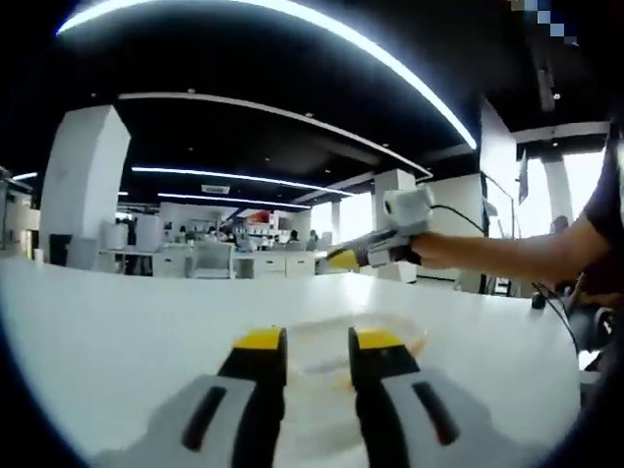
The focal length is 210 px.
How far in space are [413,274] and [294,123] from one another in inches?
164.96

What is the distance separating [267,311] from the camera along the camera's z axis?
1.769 ft

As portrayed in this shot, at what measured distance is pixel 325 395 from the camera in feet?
0.679

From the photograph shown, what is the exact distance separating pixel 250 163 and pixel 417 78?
12.995ft

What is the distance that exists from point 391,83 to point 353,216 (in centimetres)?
461.2

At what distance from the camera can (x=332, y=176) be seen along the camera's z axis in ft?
17.846

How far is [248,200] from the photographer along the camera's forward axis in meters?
5.970

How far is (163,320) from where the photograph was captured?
1.190ft

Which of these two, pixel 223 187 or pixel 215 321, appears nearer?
pixel 215 321

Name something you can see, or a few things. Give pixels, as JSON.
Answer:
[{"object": "clear plastic storage box", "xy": [321, 336]}, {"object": "white table", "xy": [115, 331]}, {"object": "cable", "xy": [569, 330]}]

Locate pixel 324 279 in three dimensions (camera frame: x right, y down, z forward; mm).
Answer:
(65, 235, 1046)

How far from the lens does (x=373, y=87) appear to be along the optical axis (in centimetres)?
214.3

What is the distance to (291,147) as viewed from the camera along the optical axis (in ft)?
12.722

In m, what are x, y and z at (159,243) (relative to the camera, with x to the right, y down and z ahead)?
(-1.778, 0.113, 1.936)

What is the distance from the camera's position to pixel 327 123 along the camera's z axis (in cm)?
305.4

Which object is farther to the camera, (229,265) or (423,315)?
(229,265)

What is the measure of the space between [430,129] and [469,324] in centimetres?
365.9

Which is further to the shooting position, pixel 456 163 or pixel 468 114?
pixel 456 163
